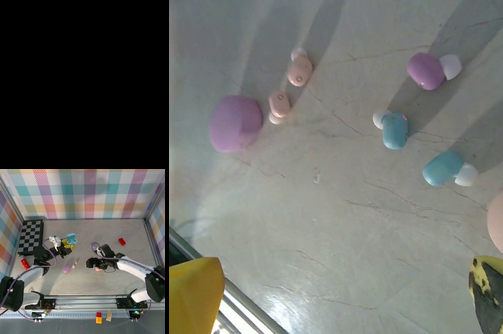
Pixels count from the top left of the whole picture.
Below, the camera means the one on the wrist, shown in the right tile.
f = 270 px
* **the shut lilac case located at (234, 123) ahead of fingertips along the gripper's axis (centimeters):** 15.6
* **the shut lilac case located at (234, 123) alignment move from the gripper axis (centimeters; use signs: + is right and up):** -9.3, 0.4
